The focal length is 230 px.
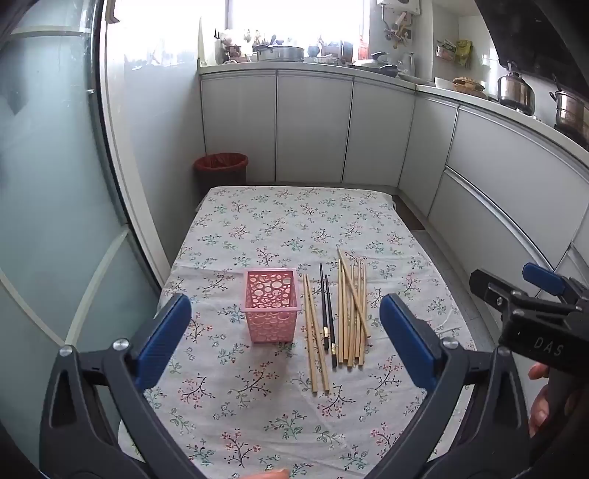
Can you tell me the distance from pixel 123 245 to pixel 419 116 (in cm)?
141.9

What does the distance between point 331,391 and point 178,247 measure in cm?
77.7

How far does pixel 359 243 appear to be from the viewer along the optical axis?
53.4 cm

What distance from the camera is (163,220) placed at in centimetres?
70.8

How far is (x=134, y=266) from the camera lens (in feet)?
1.228

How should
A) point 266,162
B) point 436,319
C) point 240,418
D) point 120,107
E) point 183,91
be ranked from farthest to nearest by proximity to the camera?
point 266,162, point 183,91, point 436,319, point 120,107, point 240,418

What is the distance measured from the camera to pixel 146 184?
579 mm

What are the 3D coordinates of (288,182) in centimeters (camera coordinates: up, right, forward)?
(28.8, 2.4, 130.9)

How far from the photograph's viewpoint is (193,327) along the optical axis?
0.341 meters

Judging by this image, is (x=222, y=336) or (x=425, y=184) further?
(x=425, y=184)

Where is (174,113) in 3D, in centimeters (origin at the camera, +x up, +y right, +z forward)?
(45.8, -42.5, 71.2)

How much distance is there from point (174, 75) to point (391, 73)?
3.693ft

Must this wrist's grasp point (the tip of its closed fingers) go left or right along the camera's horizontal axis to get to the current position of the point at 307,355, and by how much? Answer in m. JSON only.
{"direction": "right", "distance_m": 0.035}

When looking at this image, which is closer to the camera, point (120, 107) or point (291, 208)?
point (120, 107)

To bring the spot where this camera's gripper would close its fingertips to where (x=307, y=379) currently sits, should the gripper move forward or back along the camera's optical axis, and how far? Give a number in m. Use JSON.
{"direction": "forward", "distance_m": 0.150}

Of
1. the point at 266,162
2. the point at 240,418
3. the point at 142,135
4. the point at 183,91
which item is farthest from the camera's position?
the point at 266,162

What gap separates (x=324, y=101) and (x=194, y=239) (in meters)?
0.957

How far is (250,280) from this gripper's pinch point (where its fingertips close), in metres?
0.213

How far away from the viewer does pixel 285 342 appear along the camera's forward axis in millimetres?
332

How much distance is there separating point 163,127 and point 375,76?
104.9cm

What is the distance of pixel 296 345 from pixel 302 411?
0.110 metres

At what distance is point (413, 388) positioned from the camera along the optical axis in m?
0.248

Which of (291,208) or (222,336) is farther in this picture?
(291,208)

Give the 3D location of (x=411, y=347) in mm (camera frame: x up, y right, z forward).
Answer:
(-46, 50, 72)

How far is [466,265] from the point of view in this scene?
74.1 cm

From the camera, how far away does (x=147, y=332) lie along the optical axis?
7.0 centimetres

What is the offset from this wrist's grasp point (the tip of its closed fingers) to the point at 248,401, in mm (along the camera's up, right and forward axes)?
(-200, -50, 117)
